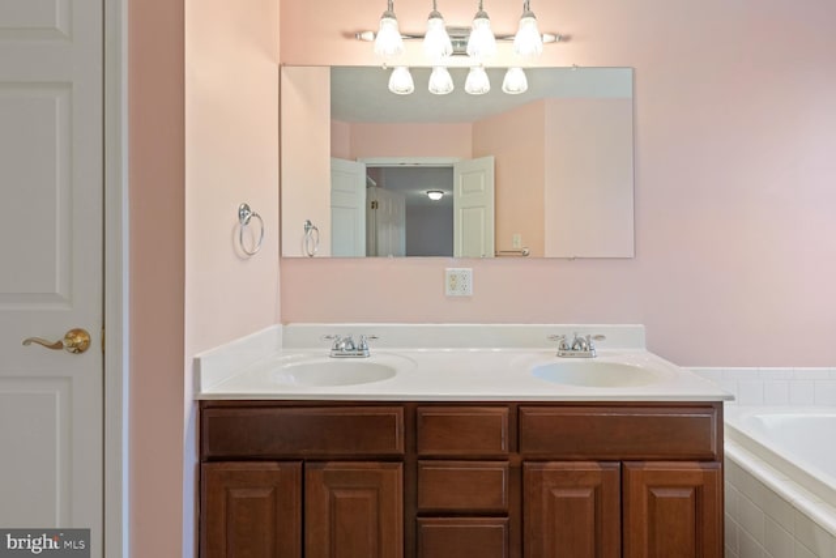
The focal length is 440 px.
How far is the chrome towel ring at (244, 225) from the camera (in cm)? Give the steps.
Edge pixels: (247, 203), (248, 257)
Actual size: about 18.1 cm
Size in the image = sqrt((248 - 247)^2 + (257 - 203)^2) = 54 px
Distance = focal length * actual size / size in the image = 440 * 18.1 / 54 = 147.5 cm
